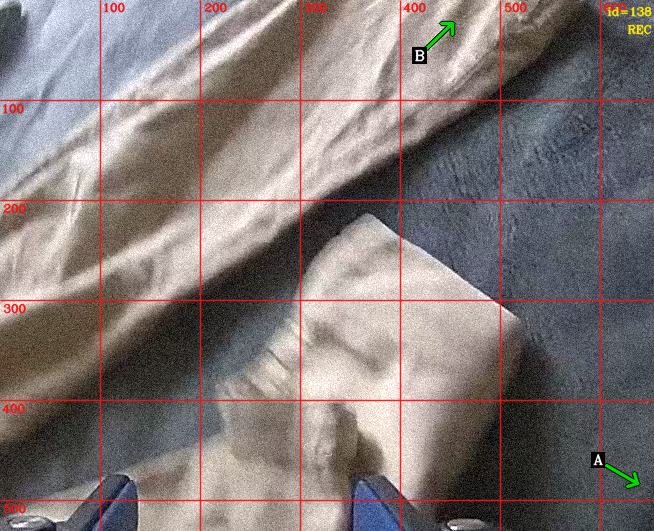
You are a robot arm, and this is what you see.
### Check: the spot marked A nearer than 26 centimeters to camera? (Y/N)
Y

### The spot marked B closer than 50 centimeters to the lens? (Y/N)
Y

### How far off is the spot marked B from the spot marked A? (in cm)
17 centimeters

